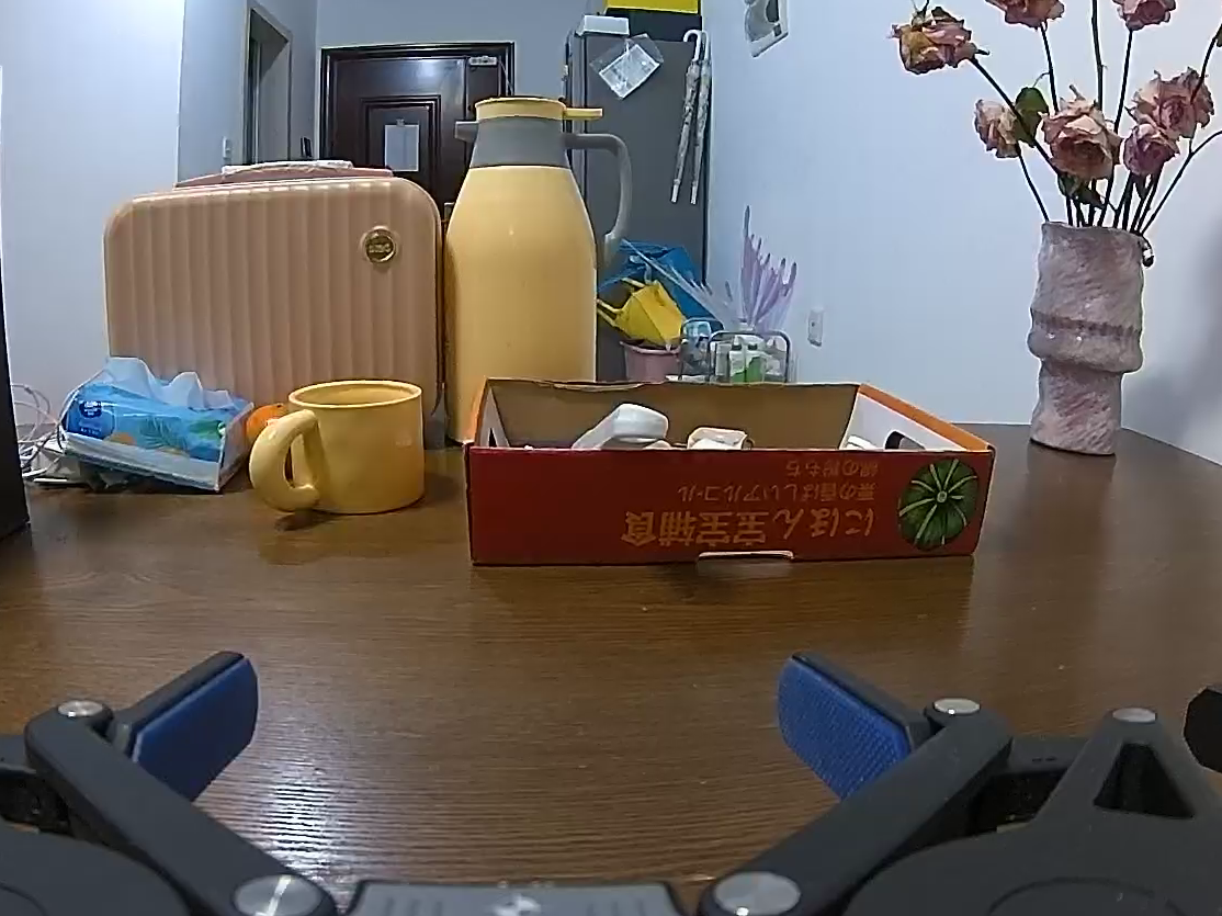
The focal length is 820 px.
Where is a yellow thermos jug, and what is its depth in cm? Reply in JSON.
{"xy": [521, 270], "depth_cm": 68.7}
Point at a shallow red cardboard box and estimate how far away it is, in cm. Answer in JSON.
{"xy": [727, 511], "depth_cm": 45.7}
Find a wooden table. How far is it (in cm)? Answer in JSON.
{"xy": [524, 637], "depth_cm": 38.4}
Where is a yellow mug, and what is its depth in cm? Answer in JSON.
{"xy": [349, 445], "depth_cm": 53.9}
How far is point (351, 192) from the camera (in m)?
0.655
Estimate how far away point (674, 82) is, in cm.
303.1
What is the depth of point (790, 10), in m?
2.047
